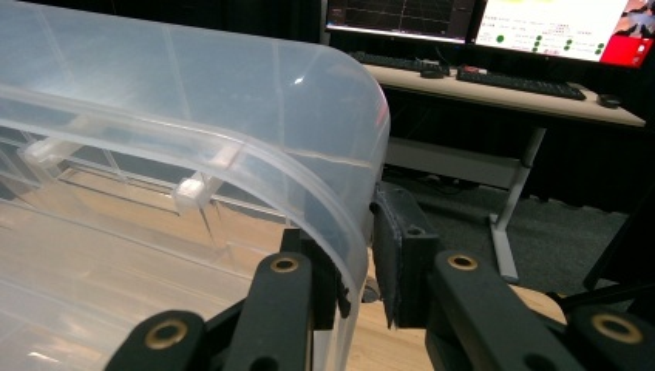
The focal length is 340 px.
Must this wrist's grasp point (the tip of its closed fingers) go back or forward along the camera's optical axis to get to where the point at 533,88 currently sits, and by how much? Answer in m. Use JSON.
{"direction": "forward", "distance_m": 1.089}

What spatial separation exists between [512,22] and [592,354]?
1645 millimetres

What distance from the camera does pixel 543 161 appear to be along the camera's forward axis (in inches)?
75.80

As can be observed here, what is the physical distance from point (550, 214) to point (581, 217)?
18.4 centimetres

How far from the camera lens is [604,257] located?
3.756ft

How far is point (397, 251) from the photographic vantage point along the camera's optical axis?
7.6cm

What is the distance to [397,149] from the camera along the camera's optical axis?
66.57 inches

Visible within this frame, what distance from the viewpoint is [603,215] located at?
199.4 cm

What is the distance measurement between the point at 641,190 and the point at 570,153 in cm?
47.5

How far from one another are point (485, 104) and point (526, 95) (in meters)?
0.231

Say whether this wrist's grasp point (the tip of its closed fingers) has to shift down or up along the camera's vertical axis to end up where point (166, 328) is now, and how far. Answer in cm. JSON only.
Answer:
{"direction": "down", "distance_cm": 1.7}

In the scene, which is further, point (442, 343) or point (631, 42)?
point (631, 42)

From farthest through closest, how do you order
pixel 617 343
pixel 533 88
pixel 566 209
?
pixel 566 209
pixel 533 88
pixel 617 343

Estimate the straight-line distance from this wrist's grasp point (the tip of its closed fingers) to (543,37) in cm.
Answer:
165.0

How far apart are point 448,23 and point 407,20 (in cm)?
17.8

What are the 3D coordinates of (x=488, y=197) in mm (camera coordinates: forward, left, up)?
(2007, -970, -70)

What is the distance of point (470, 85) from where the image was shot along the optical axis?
1177mm

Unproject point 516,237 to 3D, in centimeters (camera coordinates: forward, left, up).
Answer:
(171.5, -97.3, -26.6)

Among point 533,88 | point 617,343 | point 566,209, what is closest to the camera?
point 617,343

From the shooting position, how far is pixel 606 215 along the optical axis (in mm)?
1998

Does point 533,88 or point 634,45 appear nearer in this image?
point 533,88

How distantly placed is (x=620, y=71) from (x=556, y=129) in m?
0.774

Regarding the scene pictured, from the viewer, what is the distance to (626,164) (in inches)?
73.09

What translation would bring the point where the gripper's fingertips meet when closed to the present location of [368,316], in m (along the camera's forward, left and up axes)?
(0.275, -0.039, -0.145)

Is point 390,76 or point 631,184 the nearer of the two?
point 390,76

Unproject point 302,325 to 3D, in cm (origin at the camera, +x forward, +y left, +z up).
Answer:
(5.4, 0.4, -2.3)

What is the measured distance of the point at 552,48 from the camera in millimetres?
1381
